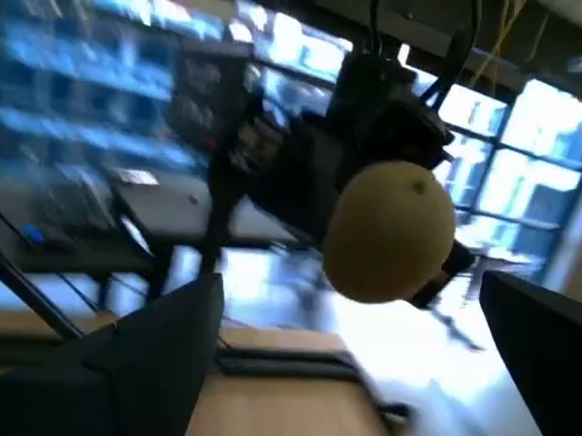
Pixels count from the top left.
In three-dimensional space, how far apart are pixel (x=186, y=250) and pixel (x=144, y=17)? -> 112.8 inches
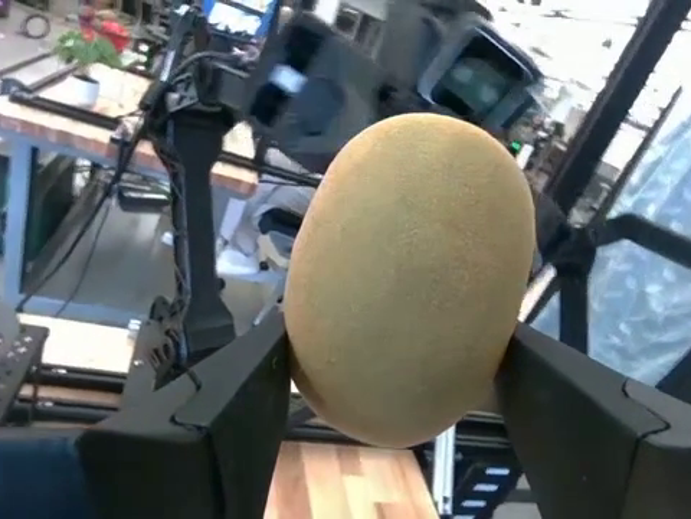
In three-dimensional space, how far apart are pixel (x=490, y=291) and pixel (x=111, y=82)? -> 80.2 inches
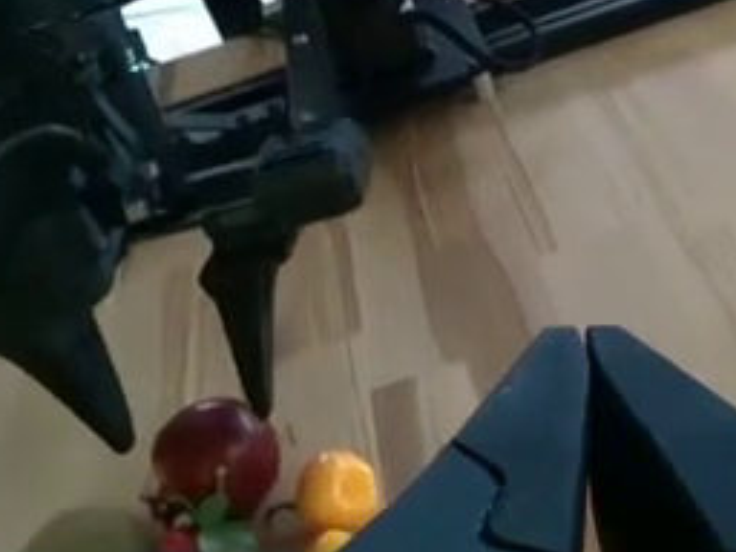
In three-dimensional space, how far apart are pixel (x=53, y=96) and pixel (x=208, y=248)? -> 9.8 inches
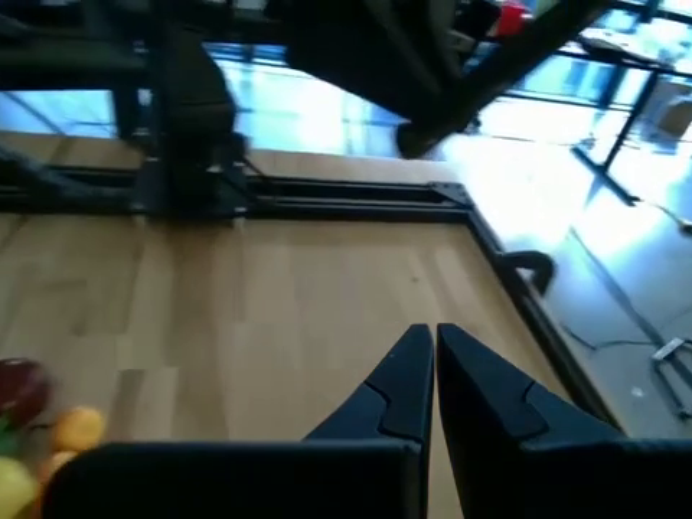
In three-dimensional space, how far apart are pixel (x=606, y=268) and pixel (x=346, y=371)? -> 83.8 inches
